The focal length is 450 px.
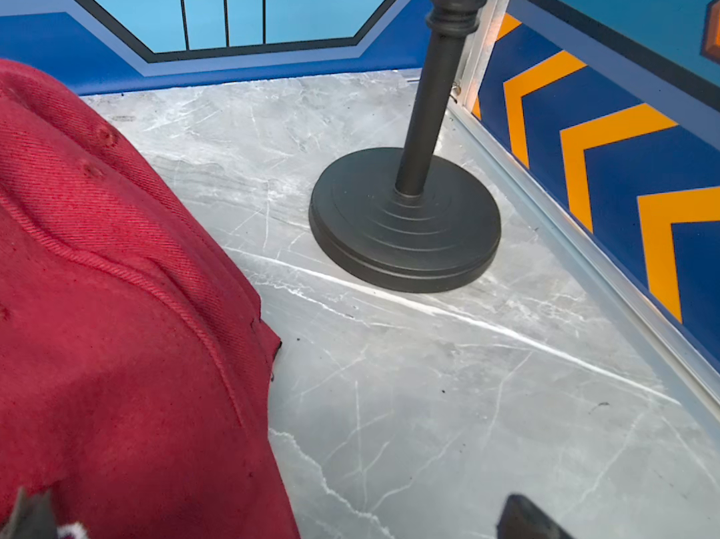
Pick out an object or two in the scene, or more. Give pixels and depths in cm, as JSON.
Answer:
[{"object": "black microphone stand", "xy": [408, 221], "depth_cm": 26.7}]

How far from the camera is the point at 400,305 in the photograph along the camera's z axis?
249 millimetres

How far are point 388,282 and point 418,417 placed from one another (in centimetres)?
7.1

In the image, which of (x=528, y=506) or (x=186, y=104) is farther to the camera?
(x=186, y=104)

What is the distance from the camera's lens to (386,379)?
0.217 metres

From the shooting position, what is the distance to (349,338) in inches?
9.01

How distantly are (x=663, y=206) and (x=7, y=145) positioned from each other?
0.370 metres

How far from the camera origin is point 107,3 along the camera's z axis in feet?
1.120

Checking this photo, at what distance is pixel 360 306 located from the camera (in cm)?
24.4

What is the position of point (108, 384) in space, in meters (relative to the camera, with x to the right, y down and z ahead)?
(-0.065, 0.028, 0.107)

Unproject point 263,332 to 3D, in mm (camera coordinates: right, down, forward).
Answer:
(-48, 28, 214)

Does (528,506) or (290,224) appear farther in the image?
(290,224)

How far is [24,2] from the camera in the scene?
31.6cm

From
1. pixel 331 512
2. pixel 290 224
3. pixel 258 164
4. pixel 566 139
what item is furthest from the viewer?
pixel 566 139

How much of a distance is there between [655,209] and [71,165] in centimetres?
35.6

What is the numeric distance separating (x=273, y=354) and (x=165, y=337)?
8.8 cm

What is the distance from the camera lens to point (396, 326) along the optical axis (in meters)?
0.239

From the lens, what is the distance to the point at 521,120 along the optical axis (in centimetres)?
44.2
